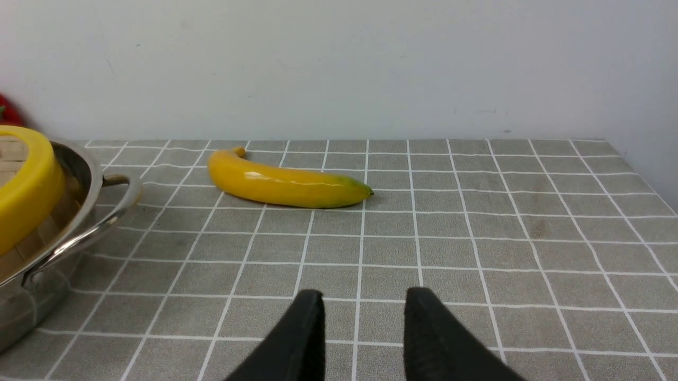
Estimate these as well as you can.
> Point to a pot. Not visible? Then just say 'not visible'.
(85, 174)
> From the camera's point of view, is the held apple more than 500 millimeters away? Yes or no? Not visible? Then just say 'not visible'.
not visible
> the depth at the spot at (335, 124)? Report lengths in mm.
~565 millimeters.
